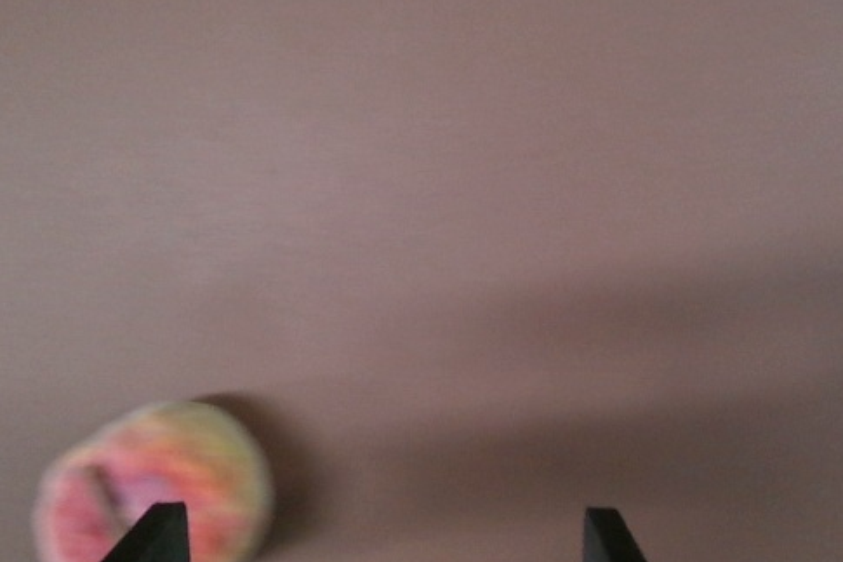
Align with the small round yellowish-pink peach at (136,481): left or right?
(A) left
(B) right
(A) left
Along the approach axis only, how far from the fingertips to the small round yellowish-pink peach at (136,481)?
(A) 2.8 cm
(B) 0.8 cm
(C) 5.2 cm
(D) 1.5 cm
(C) 5.2 cm
